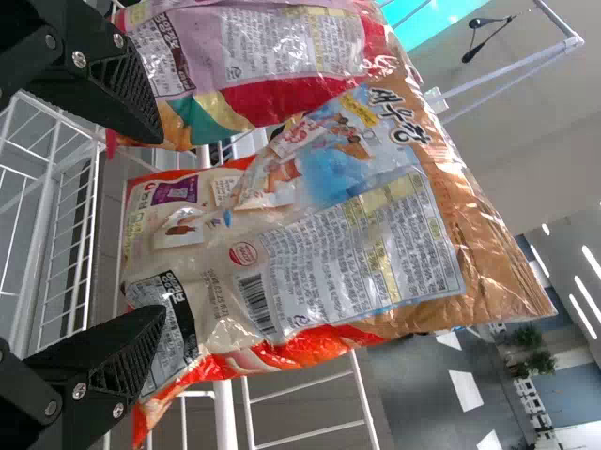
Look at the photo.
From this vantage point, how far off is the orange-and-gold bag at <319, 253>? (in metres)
Depth: 0.176 metres.
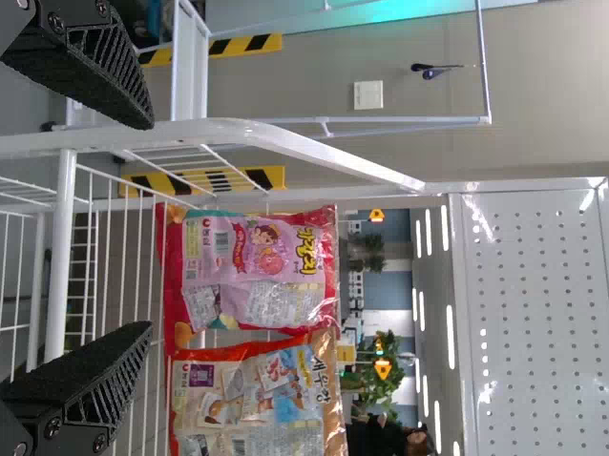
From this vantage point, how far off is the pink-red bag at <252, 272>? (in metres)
Depth: 0.433 metres.
